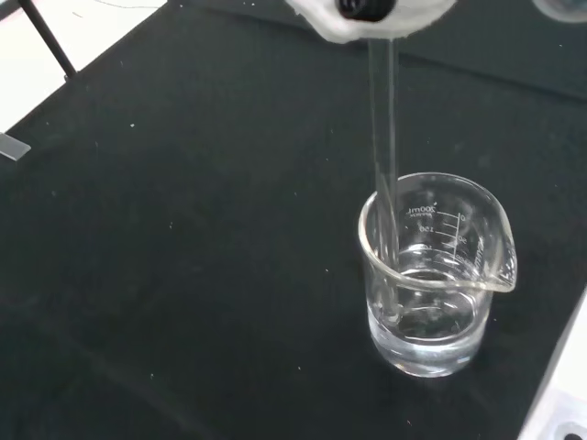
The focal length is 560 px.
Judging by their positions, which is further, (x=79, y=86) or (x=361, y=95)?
(x=79, y=86)

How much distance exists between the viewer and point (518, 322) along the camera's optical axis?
12.84 inches

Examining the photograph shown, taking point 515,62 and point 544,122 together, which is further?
point 515,62

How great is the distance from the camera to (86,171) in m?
0.457

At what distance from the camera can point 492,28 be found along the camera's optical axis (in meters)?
0.503

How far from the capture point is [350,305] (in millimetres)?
347

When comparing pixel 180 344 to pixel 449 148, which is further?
pixel 449 148

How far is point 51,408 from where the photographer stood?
33.2 centimetres

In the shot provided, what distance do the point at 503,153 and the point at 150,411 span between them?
295 millimetres

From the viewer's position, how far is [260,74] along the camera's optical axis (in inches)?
19.96

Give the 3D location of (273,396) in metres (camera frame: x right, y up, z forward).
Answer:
(-0.013, -0.100, 0.318)

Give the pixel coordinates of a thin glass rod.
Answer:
(384, 165)

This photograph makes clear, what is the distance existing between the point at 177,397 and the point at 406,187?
0.177 metres

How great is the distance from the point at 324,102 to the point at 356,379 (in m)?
0.245

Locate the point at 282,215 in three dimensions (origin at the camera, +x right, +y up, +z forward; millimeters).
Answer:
(-10, 4, 400)

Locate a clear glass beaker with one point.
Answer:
[433,273]

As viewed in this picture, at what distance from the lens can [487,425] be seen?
29.3cm

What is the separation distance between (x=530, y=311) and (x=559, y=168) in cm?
11.9

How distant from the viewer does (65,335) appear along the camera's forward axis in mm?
362
